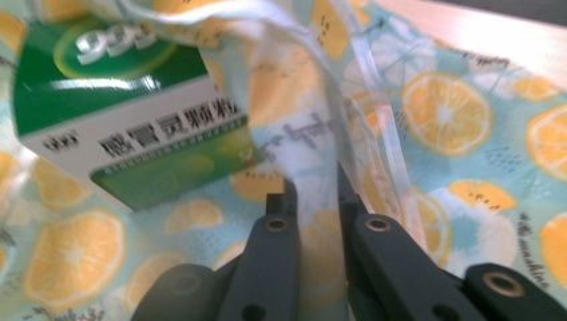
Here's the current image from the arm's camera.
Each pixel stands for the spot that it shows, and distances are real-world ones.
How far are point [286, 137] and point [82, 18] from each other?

11.6 cm.

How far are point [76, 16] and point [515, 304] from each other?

18.0 cm.

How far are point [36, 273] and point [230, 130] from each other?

12.4 cm.

